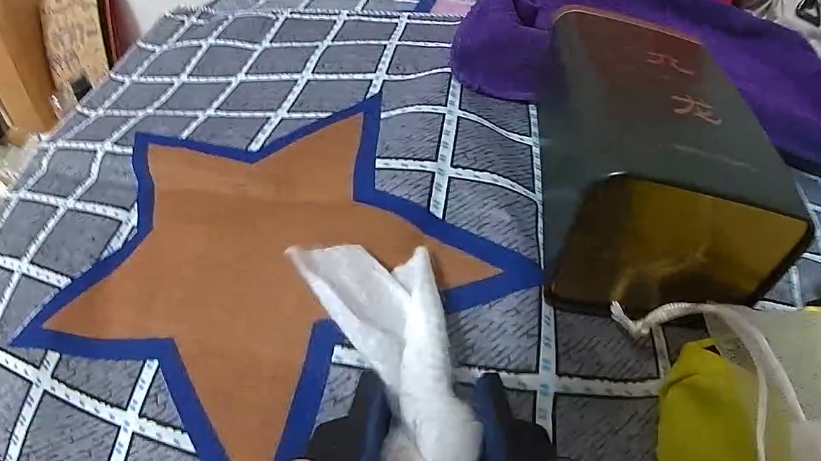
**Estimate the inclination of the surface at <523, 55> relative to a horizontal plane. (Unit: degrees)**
76°.

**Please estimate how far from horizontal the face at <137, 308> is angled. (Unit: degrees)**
2°.

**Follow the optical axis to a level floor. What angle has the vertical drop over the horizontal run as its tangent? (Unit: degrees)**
50°.

